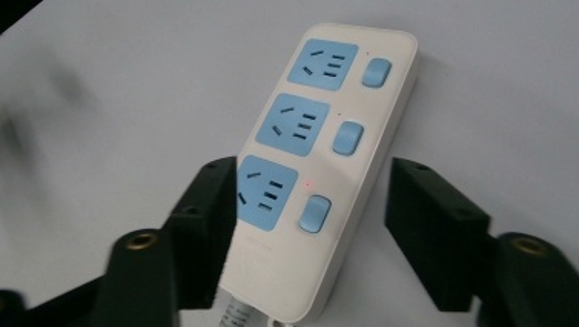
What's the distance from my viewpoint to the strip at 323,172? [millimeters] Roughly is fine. approximately 167 mm
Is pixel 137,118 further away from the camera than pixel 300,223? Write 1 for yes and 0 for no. 1
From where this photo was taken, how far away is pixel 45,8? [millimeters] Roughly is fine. approximately 406 mm
